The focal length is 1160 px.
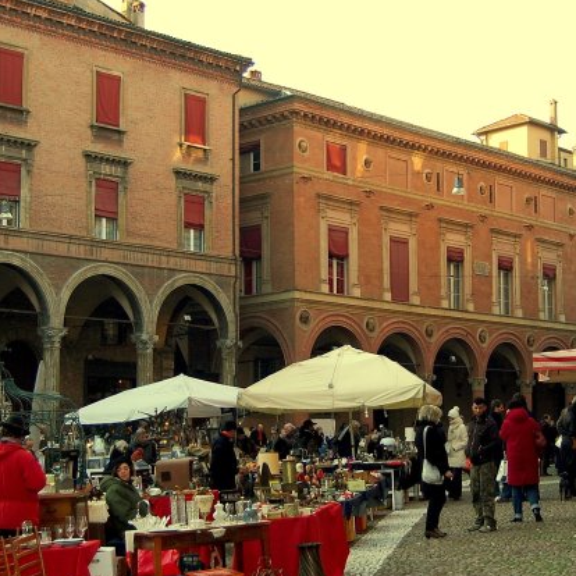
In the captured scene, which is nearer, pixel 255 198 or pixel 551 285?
pixel 255 198

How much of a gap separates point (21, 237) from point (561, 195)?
85.3 ft

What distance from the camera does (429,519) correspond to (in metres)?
13.4

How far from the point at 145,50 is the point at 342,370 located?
2031 centimetres

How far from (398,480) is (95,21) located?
1924cm

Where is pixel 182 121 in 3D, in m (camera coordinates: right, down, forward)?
(-3.19, -5.06, 35.61)

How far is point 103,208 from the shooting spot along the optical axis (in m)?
33.3

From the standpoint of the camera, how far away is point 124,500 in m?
9.96

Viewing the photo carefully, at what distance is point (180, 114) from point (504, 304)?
1679 centimetres

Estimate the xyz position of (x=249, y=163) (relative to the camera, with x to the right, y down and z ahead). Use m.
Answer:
(-1.30, -4.23, 39.66)

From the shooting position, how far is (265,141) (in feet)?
128

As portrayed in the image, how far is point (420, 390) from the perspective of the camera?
55.3 ft

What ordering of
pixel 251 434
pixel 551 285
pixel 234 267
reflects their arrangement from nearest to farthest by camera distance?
pixel 251 434, pixel 234 267, pixel 551 285

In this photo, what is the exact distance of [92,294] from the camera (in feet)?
116

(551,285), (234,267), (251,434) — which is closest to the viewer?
(251,434)

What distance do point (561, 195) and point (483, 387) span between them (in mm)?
10087

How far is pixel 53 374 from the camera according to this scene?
31.0 meters

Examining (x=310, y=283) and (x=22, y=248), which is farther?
(x=310, y=283)

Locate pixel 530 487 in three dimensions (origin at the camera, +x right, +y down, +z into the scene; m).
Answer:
(3.09, 2.54, 14.62)

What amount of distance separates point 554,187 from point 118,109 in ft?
71.2

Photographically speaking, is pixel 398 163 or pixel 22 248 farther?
pixel 398 163

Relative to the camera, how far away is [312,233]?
38372mm

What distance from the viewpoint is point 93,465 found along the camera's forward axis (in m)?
24.5
